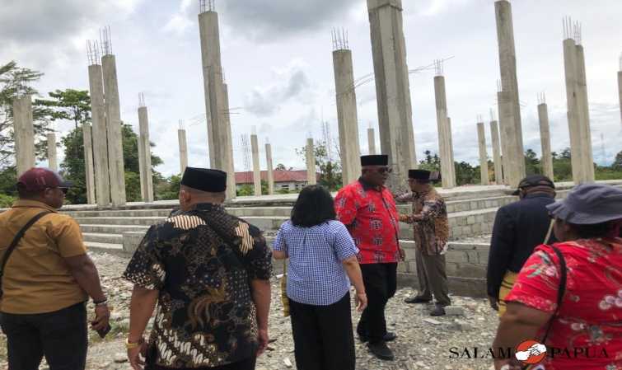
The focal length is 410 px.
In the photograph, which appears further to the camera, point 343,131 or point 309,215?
point 343,131

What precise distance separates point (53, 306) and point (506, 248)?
2.60 meters

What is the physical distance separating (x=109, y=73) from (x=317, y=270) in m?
12.9

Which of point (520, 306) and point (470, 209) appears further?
point (470, 209)

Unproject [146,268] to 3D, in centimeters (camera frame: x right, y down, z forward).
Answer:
(-67, 34, 168)

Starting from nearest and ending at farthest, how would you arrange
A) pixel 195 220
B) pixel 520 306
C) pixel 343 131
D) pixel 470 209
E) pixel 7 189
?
pixel 520 306 → pixel 195 220 → pixel 470 209 → pixel 343 131 → pixel 7 189

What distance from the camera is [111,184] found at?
13.5 metres

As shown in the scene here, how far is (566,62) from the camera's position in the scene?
11242mm

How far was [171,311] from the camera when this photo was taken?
1705 mm

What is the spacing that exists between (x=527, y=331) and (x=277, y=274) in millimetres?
5469

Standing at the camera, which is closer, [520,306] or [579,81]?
[520,306]

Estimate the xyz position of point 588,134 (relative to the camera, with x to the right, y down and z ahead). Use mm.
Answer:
(8227, -1489, 12227)

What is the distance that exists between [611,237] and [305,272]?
1650 mm

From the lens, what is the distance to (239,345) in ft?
5.79

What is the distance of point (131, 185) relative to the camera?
25.0 m

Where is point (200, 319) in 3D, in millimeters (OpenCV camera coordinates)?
(-456, 555, 1705)

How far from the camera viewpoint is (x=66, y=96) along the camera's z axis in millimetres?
26812

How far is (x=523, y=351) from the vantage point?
130cm

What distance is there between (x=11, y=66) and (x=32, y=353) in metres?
29.2

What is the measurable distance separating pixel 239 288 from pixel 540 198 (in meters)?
1.98

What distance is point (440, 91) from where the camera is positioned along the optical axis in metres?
14.8

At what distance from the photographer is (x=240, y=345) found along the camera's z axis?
1769 mm

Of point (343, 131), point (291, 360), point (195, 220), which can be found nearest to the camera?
point (195, 220)
